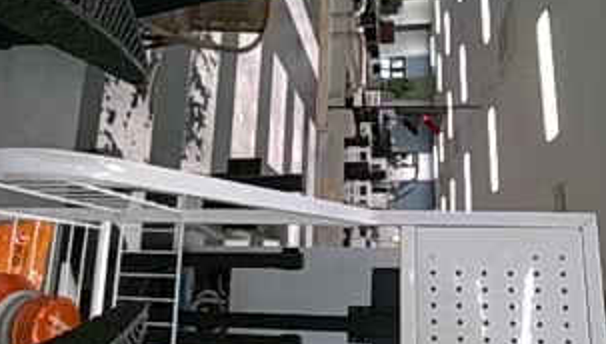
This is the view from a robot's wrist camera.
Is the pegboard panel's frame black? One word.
White

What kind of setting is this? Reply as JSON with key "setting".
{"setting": "large indoor workspace"}

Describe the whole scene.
The view is turned sideways and shows a large indoor space with rows of long ceiling lights and a striped floor. In the foreground is a white metal frame with wire baskets and a perforated panel, with orange items in one basket. Desks, equipment and a green plant are in the background.

For the surface at 305,203 and the orange bottle at pixel 3,319, whose distance to the camera is larger?
The surface at 305,203

